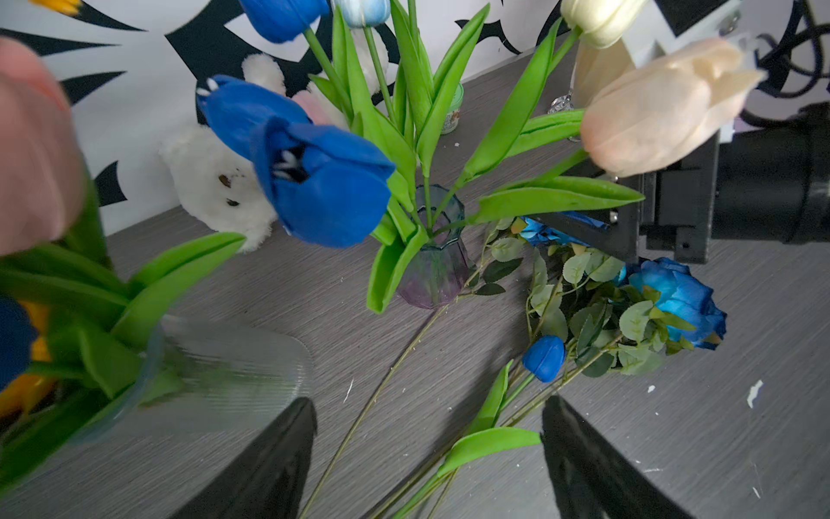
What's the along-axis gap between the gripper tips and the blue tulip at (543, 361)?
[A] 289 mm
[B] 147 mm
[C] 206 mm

[B] 147 mm

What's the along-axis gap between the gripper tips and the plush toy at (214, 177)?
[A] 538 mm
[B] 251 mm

[B] 251 mm

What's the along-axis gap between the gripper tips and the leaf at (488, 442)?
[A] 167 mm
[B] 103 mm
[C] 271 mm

[B] 103 mm

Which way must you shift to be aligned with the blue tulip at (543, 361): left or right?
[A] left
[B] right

[B] right

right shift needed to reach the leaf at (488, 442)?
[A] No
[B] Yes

[B] Yes

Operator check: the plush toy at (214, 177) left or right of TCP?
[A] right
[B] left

[B] left

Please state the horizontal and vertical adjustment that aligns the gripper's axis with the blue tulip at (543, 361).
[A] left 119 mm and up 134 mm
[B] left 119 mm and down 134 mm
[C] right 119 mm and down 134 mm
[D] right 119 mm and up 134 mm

[C] right 119 mm and down 134 mm

